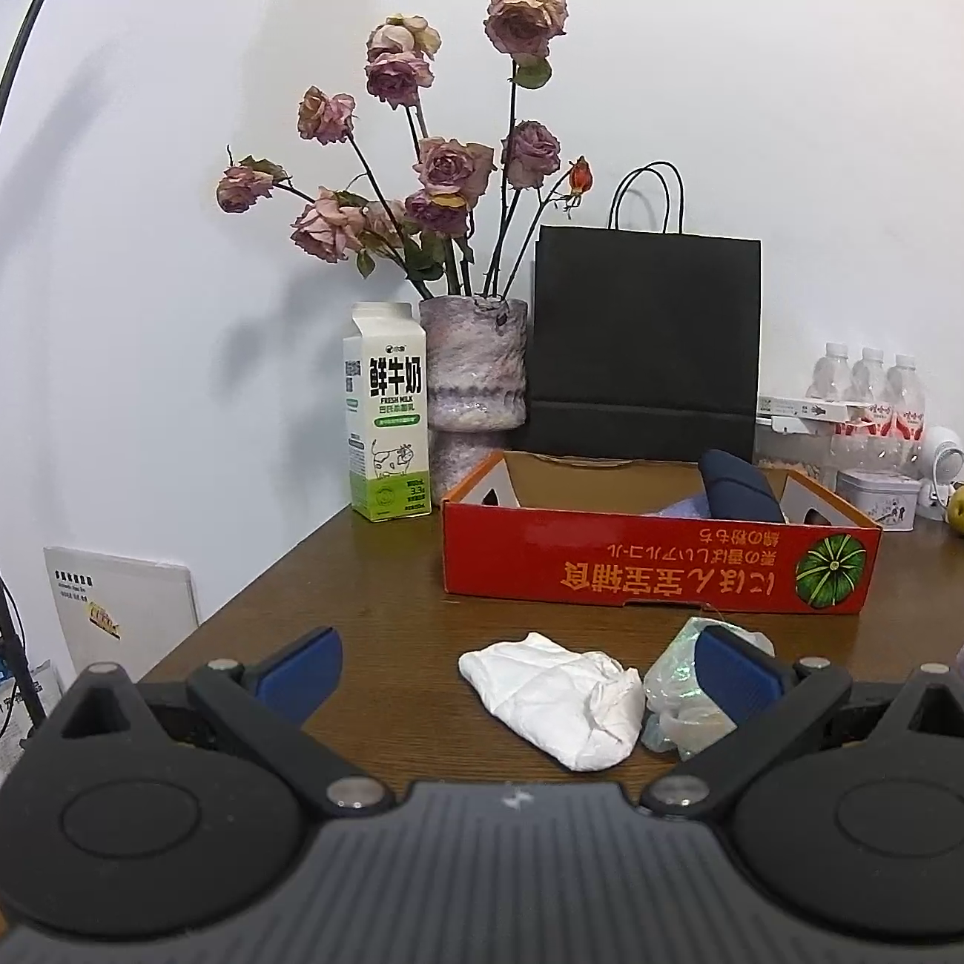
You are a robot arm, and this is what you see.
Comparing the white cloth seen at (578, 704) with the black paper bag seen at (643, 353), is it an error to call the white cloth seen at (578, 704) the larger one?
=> yes
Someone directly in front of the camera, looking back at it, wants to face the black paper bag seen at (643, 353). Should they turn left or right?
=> left
